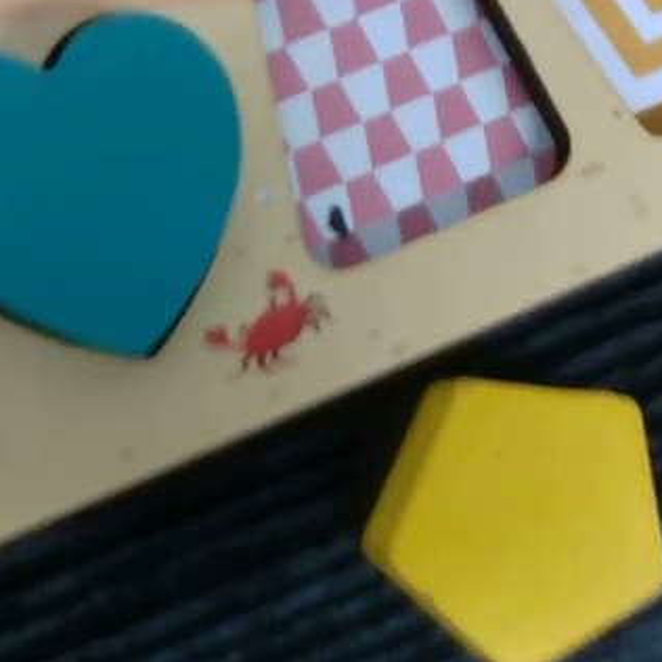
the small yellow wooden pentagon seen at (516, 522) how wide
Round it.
around 3 cm
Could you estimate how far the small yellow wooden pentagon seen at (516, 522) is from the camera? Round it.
around 14 cm
